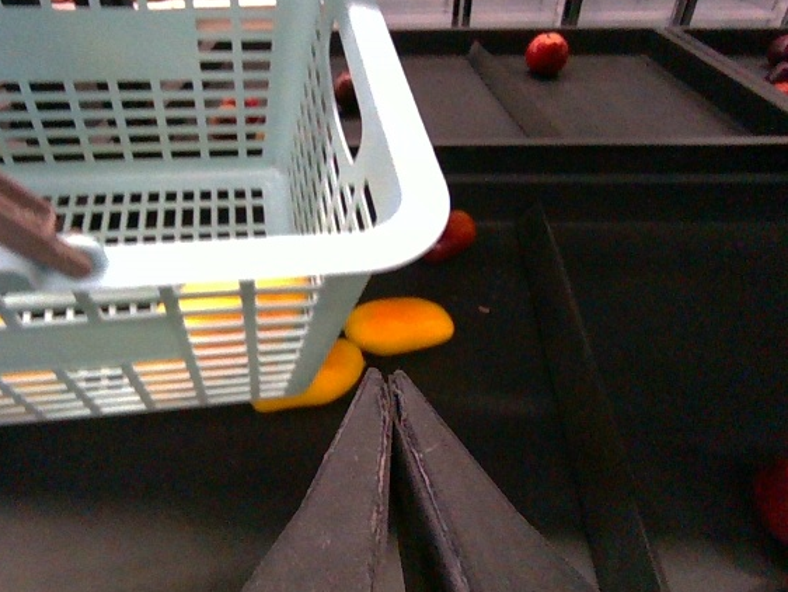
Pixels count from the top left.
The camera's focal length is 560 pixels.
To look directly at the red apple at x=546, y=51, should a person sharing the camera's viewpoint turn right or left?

right

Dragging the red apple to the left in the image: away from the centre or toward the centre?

toward the centre

